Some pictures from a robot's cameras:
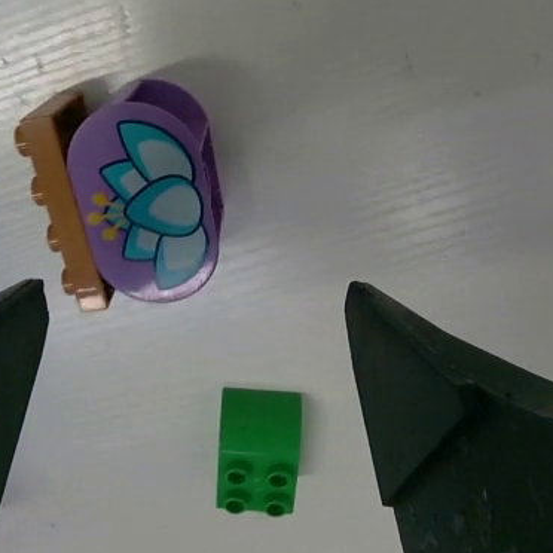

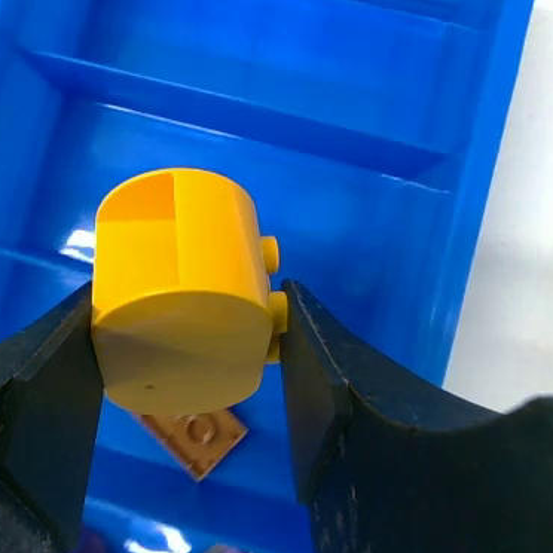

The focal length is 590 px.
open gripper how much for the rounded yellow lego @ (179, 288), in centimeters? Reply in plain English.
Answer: My estimate is 3.7 cm.
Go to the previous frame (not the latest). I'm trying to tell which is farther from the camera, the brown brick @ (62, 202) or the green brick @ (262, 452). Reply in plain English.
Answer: The more distant is the green brick.
